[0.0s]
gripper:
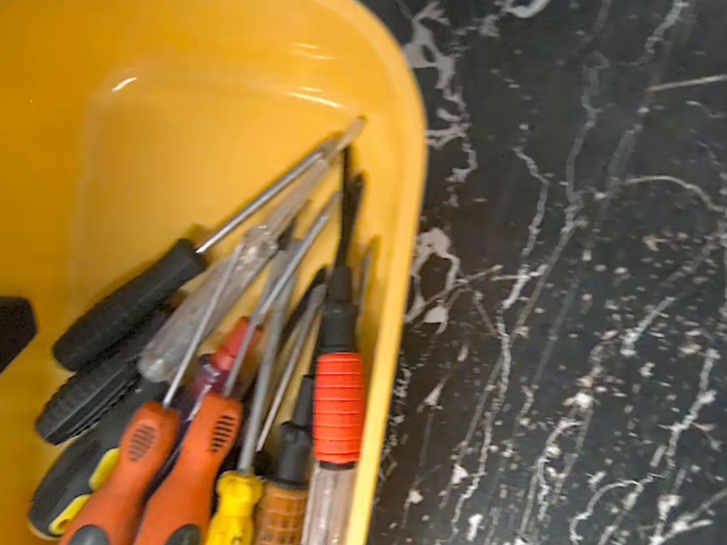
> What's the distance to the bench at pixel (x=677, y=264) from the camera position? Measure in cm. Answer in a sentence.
It's about 21.5 centimeters away.
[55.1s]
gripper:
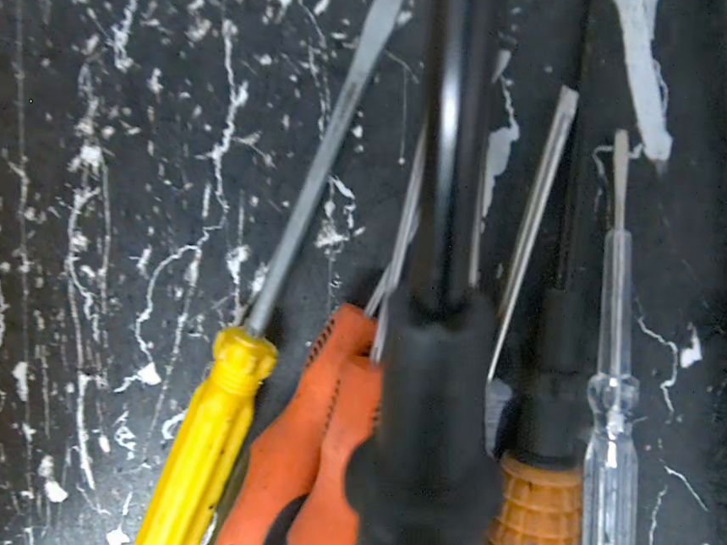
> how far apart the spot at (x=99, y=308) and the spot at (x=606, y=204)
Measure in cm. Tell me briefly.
roughly 14.5 centimeters
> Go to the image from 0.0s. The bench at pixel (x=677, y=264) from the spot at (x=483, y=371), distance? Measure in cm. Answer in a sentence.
They're about 8.6 centimeters apart.
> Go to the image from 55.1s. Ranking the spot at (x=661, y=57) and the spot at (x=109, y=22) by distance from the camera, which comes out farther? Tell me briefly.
The spot at (x=109, y=22), I'd say.
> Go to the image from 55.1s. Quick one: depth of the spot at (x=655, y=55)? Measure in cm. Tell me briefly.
14.3 centimeters or so.
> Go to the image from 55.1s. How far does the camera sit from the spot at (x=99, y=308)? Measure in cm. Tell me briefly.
Roughly 17.3 centimeters.
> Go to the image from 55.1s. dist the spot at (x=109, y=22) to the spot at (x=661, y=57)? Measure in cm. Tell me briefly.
Around 14.3 centimeters.
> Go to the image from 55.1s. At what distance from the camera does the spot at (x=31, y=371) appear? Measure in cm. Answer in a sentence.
The camera is 17.8 centimeters from the spot at (x=31, y=371).
